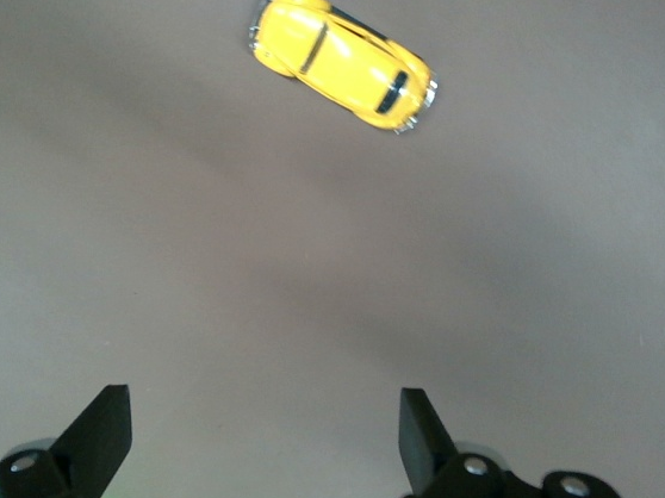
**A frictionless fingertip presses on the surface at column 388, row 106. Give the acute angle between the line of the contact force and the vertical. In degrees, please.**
29 deg.

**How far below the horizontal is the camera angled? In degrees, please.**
64 deg.

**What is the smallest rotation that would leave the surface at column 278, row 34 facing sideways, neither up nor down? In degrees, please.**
69 deg.

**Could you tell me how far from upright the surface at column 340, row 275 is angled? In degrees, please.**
90 deg.

